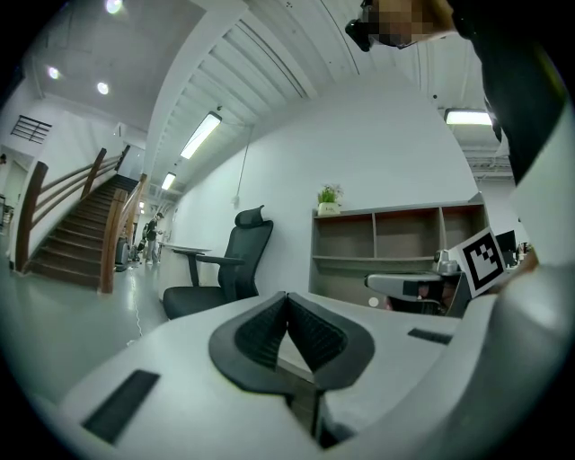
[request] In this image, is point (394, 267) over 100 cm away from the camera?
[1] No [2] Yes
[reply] [1] No
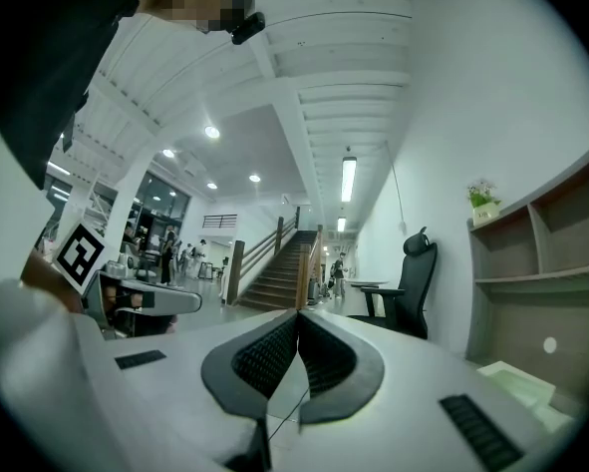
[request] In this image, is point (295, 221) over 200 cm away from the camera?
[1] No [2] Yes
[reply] [2] Yes
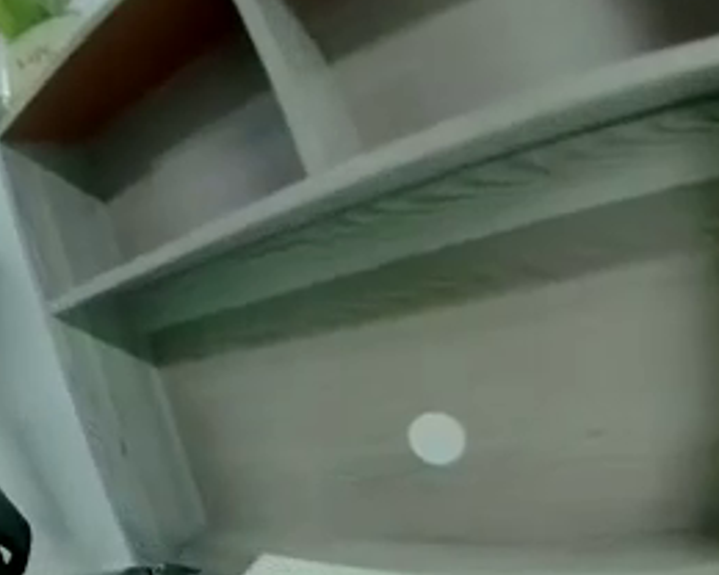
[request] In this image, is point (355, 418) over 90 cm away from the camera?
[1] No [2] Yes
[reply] [1] No
